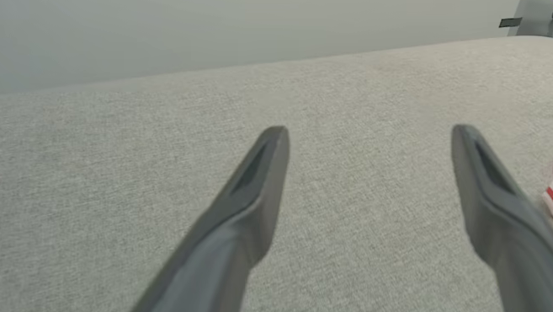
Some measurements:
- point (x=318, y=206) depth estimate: 24.8 centimetres
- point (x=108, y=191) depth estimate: 25.8 centimetres
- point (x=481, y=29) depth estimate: 76.4 centimetres
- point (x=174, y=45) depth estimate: 60.6 centimetres
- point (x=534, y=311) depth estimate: 6.0 centimetres
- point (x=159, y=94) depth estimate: 35.4 centimetres
